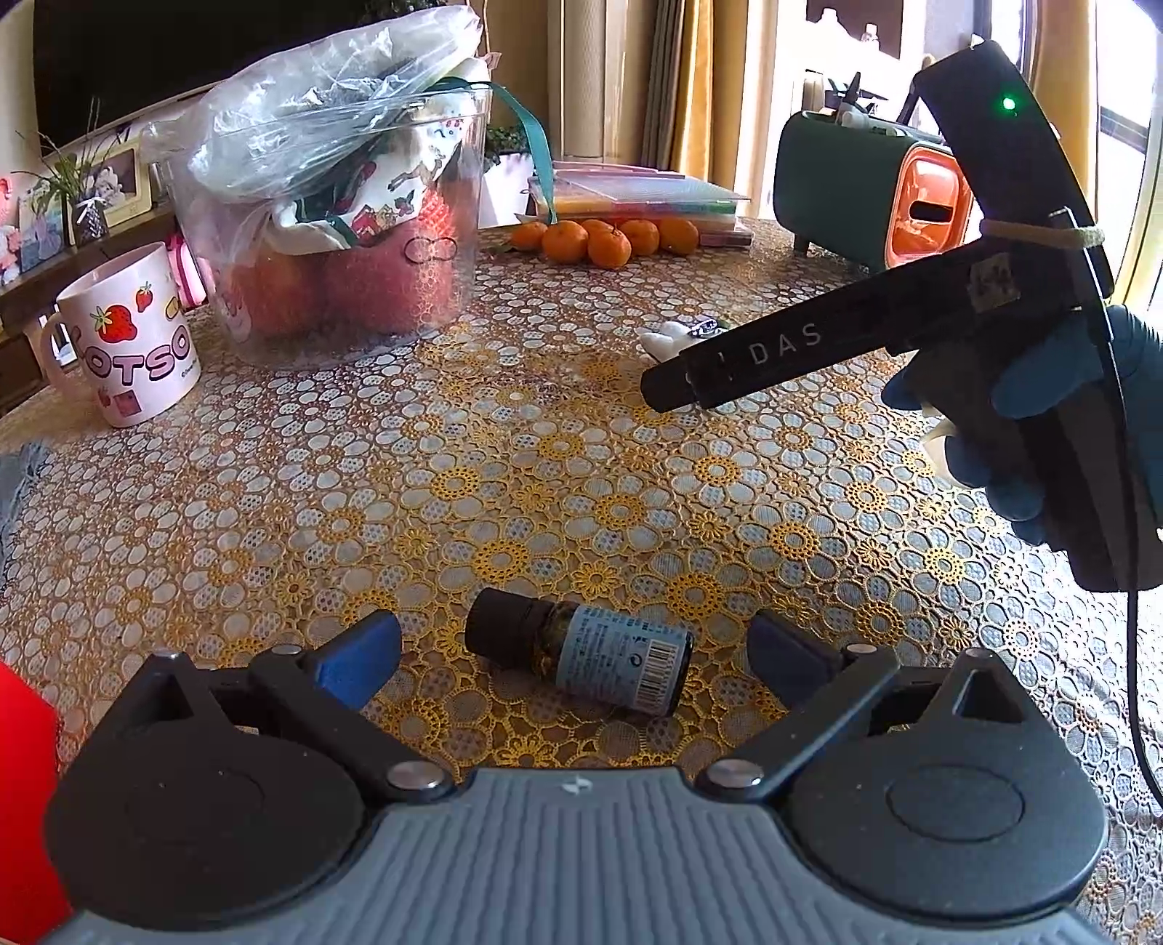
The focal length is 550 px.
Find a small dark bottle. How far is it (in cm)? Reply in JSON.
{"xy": [600, 654], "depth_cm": 13.0}
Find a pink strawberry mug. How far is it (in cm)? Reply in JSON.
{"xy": [123, 320], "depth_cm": 21.2}
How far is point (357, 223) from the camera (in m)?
0.250
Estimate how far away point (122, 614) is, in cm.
15.2
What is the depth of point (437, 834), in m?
0.049
